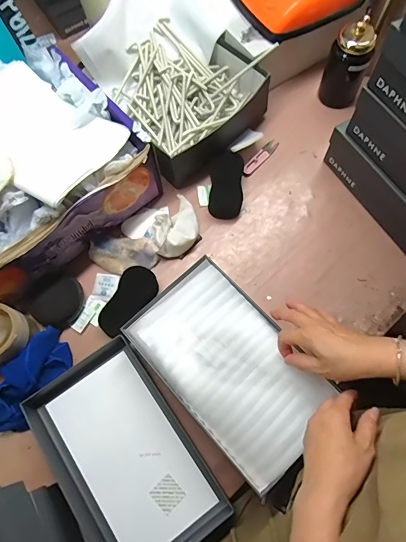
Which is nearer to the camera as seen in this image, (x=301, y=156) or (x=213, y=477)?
(x=213, y=477)

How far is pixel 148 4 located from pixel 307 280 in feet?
2.10

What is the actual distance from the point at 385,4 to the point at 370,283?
50.5cm

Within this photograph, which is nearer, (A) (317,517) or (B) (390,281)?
(A) (317,517)

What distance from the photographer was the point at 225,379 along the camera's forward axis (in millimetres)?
522

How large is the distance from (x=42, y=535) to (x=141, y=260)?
415 millimetres

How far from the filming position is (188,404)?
0.51 meters

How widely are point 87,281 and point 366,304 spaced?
1.628ft

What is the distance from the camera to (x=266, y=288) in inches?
25.47

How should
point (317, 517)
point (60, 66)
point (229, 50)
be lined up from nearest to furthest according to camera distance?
1. point (317, 517)
2. point (60, 66)
3. point (229, 50)

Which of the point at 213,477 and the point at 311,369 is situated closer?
the point at 311,369

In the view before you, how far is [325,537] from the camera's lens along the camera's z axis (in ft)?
1.11

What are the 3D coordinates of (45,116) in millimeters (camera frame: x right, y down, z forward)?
(-259, -254, 596)

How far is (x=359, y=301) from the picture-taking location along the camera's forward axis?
0.62 meters

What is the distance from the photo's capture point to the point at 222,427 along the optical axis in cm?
49.9

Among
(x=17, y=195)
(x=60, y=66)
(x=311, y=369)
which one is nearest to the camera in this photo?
(x=311, y=369)

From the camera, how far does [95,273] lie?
674 mm

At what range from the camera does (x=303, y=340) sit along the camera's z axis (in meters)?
0.45

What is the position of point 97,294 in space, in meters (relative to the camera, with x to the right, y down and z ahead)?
(-0.190, 0.042, 0.652)

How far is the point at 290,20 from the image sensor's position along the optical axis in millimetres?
674

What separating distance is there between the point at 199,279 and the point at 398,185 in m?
0.36

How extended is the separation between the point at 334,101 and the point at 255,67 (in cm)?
19.3

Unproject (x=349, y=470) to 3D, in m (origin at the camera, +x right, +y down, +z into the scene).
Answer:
(0.147, 0.201, 0.365)
